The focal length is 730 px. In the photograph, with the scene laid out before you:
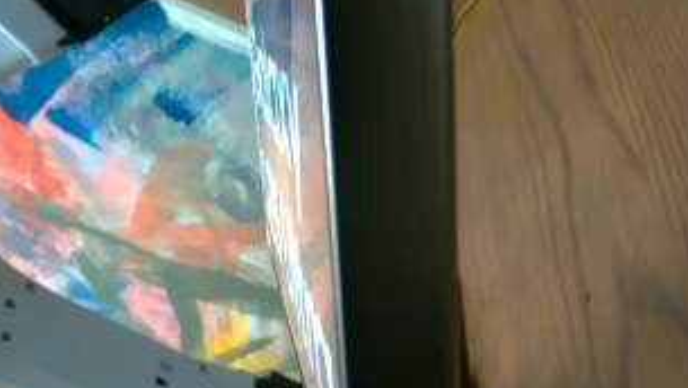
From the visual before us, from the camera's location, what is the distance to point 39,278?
3.996 feet

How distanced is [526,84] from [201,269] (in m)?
0.701

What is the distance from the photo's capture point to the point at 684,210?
0.409 m

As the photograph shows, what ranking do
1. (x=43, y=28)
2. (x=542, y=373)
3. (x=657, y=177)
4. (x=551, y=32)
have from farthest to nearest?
(x=551, y=32) > (x=542, y=373) > (x=657, y=177) > (x=43, y=28)

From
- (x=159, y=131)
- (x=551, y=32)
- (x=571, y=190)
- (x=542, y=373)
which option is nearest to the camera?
(x=542, y=373)

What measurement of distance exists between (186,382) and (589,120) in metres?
0.335

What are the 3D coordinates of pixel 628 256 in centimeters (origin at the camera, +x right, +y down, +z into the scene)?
(16.8, 3.7, 44.0)

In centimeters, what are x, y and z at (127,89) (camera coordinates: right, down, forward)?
(-28.9, -14.0, 96.8)

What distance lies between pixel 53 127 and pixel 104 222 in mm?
183

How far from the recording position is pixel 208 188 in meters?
1.077

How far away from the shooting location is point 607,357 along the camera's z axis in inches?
16.66

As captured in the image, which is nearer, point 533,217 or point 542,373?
point 542,373

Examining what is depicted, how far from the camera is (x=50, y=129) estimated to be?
3.335 ft

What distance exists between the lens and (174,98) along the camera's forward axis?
97.7 cm

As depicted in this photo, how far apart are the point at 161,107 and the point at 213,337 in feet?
1.600

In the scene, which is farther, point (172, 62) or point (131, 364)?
point (172, 62)

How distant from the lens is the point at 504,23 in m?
0.748

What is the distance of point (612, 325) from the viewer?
42.9 cm

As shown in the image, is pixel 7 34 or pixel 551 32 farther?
pixel 551 32

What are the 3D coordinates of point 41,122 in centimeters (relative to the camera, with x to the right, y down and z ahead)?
(-42.3, -9.9, 100.8)

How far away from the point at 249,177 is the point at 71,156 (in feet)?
0.852

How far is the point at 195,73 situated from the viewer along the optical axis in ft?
3.118

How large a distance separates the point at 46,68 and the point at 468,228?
61.9 cm
